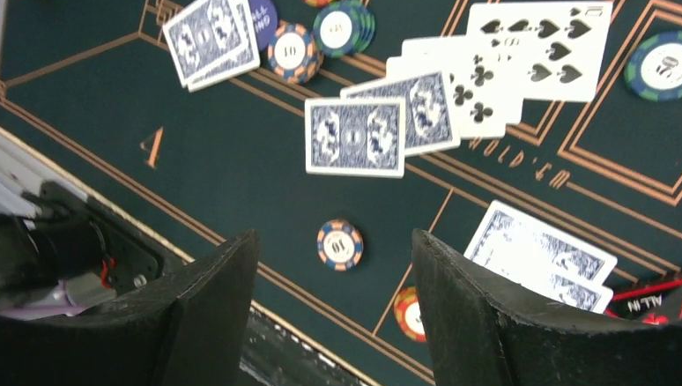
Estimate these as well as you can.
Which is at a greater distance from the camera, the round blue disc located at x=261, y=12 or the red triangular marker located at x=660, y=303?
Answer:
It's the round blue disc.
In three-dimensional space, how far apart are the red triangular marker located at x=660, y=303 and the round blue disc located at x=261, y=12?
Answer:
Estimated: 37 centimeters.
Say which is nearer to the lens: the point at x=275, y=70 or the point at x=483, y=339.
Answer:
Closer: the point at x=483, y=339
